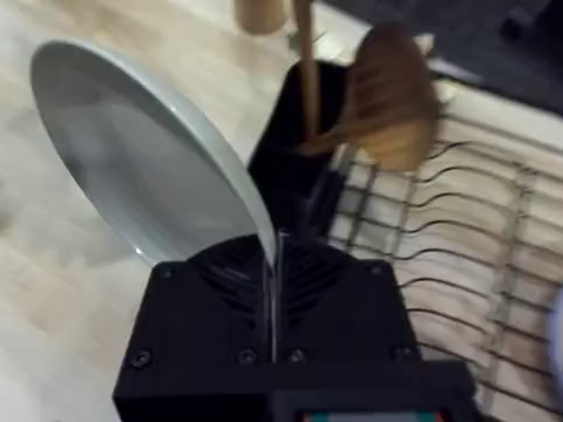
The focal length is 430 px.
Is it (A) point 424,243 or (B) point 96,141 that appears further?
(A) point 424,243

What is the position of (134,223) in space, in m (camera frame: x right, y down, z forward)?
(-0.086, 0.007, 0.249)

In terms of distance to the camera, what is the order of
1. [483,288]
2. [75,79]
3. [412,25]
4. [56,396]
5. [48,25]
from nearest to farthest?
[75,79] < [56,396] < [483,288] < [48,25] < [412,25]

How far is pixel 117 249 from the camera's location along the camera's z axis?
409 millimetres

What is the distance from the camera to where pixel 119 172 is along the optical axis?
9.21 inches

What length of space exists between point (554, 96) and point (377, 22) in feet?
2.190

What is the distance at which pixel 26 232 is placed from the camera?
0.410 metres

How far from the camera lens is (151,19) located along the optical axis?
0.493 metres

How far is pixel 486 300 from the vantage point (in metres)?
0.413

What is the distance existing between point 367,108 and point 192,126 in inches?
4.06

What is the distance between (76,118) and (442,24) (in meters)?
1.677

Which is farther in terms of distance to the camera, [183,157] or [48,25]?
[48,25]

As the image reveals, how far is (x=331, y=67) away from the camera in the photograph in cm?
33.7

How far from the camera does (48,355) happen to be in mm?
377

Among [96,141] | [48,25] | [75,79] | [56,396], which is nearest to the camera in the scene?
[75,79]

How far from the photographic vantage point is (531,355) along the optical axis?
0.398 meters

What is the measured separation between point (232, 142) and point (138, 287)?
6.87 inches

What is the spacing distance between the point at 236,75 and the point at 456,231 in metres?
0.286

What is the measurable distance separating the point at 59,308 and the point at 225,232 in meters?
0.259

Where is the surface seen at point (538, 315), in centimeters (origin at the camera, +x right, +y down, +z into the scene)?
(24.0, 9.8, 41.0)

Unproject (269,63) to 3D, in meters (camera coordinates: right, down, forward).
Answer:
(-0.014, -0.167, 0.482)

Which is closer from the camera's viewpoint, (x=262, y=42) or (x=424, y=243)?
(x=424, y=243)

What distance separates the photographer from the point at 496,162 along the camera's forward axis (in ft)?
1.498
